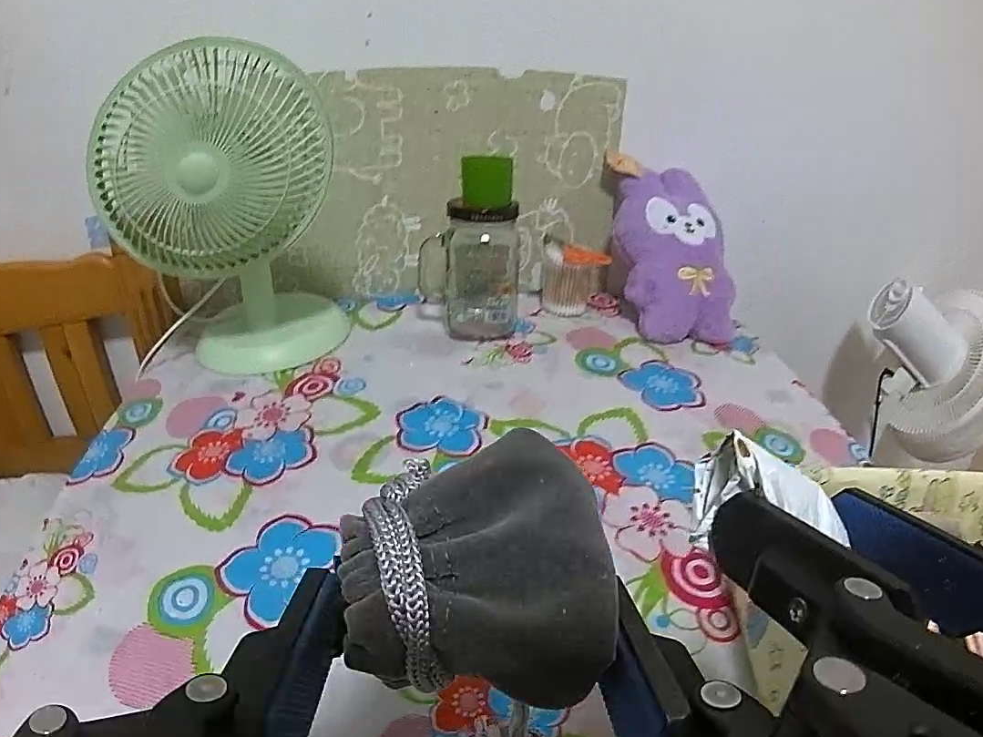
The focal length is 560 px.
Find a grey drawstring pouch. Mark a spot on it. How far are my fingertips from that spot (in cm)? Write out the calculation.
Where the fingertips would meet: at (457, 584), depth ≈ 13.1 cm
Grey drawstring pouch: at (490, 576), depth ≈ 9.9 cm
Ahead = object depth − fingertip depth = 9.9 − 13.1 = -3.2 cm
Right of the fingertips ≈ 0.6 cm
Down from the fingertips ≈ -1.0 cm
Distance = √(ahead² + right² + down²) = √((-3.2)² + 0.6² + (-1.0)²) = 3.4 cm
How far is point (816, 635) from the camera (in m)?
0.06
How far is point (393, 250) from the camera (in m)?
0.67
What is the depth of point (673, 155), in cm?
61.1
